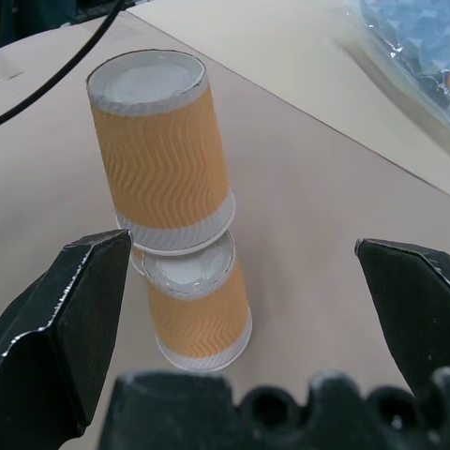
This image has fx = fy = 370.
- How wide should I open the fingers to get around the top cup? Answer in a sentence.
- That'd be about 0.052 m.
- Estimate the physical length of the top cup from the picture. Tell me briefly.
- around 0.094 m
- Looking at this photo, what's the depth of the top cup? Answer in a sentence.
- That's 0.148 m.
